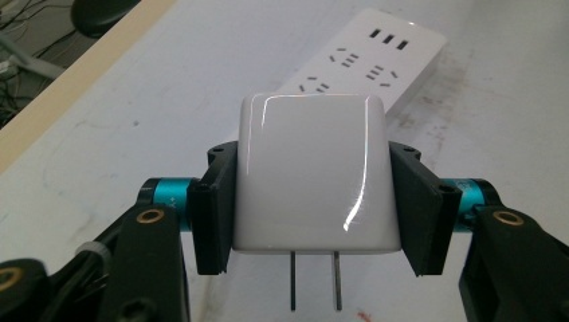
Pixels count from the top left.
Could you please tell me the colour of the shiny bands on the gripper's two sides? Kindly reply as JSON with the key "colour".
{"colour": "blue"}
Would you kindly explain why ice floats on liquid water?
Ice floats because it is less dense than liquid water.
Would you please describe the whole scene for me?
A black gripper with two fingers is holding a glossy, rounded square object with two metal prongs pointing towards the camera. Behind it, a device with several outlets lies on a pale, slightly marked tabletop. Some cables and a dark object are visible past the table's edge at the top left.
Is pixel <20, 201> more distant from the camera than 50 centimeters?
No
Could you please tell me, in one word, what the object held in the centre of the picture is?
Charger
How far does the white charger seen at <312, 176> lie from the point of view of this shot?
9.1 centimeters
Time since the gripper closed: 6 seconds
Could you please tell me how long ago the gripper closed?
6 seconds ago
